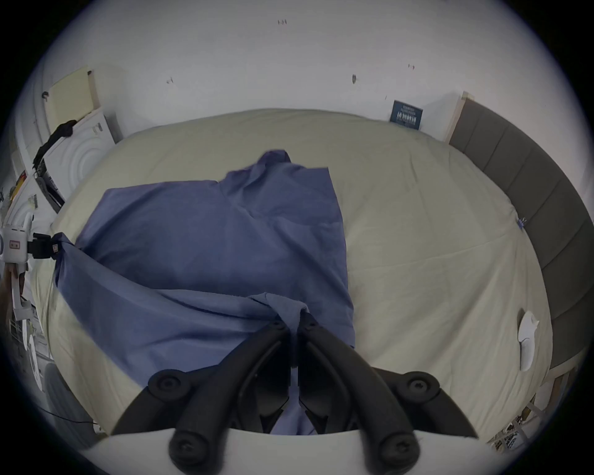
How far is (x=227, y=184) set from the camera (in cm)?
26.6

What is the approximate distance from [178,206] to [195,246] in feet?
0.341

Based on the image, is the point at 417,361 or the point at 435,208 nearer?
the point at 417,361

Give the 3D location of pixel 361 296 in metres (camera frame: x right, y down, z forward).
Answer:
(0.073, 0.067, 0.183)

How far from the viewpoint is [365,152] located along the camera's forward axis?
1.264 feet

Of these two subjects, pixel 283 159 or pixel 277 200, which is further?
pixel 283 159

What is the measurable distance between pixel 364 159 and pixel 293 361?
0.404 meters

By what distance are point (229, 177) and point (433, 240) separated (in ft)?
1.156

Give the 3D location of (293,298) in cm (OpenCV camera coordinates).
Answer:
(-0.4, 6.3, 17.6)

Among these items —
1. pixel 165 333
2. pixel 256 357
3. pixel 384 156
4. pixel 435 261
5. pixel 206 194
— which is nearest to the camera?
pixel 256 357

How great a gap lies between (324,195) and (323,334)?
20.0cm

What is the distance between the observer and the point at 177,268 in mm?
190

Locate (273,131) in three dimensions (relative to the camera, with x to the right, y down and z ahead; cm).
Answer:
(-6.8, -31.3, 45.4)

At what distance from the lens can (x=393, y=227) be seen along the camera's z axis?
0.796 ft

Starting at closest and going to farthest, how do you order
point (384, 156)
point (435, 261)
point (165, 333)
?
point (165, 333)
point (435, 261)
point (384, 156)

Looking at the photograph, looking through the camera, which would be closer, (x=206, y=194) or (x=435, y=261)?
(x=435, y=261)

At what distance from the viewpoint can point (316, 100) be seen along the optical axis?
2.204ft

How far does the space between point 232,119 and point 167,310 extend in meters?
0.695

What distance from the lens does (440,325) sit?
0.510ft

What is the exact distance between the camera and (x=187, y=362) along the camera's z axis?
0.123 metres

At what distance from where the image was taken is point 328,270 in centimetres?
18.8

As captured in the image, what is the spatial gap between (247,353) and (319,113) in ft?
2.602

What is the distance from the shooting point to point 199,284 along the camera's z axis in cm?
18.0
